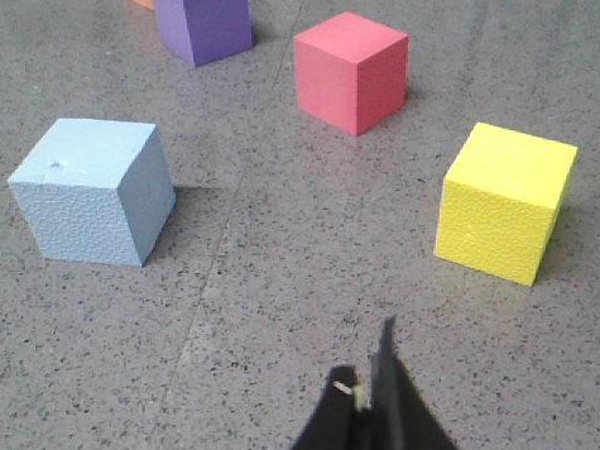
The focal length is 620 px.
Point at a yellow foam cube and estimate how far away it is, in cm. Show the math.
Pixel: (505, 180)
Edges: (478, 270), (520, 133)
Span in the image = sqrt((520 - 478)**2 + (270 - 133)**2) = 143 px
True span ~ 8.3 cm
Depth = focal length * true span / span in the image = 620 * 8.3 / 143 = 36.0 cm
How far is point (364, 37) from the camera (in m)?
0.455
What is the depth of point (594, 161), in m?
0.447
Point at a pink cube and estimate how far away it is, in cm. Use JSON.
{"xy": [351, 58], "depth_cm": 43.1}
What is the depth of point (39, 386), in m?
0.307
